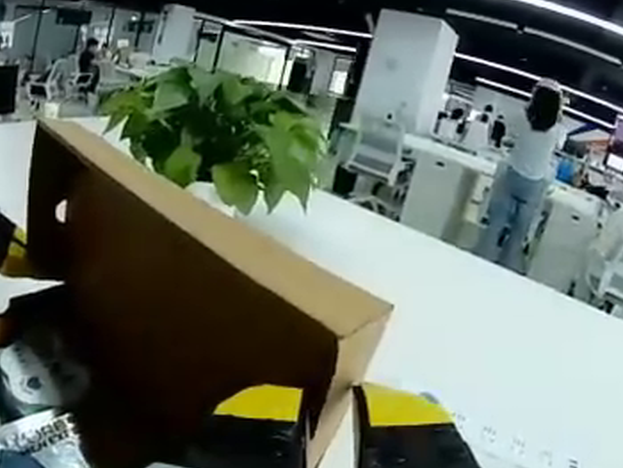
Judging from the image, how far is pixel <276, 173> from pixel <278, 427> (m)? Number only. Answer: 0.52
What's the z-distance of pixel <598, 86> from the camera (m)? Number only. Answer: 4.40
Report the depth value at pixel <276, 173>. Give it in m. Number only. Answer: 0.58
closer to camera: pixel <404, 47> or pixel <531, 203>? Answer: pixel <531, 203>
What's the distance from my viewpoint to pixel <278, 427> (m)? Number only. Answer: 0.08
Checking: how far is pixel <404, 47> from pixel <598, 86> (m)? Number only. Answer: 3.34
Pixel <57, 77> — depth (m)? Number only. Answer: 3.93
